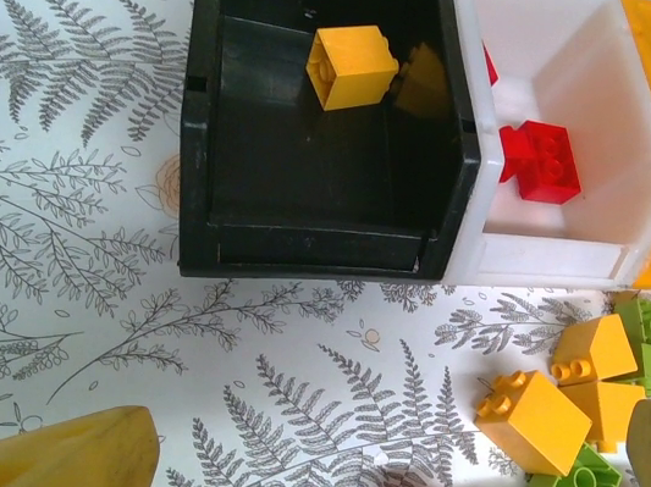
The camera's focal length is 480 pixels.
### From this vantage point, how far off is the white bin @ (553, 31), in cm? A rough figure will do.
31 centimeters

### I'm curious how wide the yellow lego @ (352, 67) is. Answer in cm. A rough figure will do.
5 centimeters

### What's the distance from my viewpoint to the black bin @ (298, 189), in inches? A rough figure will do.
10 inches

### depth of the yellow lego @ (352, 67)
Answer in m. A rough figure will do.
0.26 meters

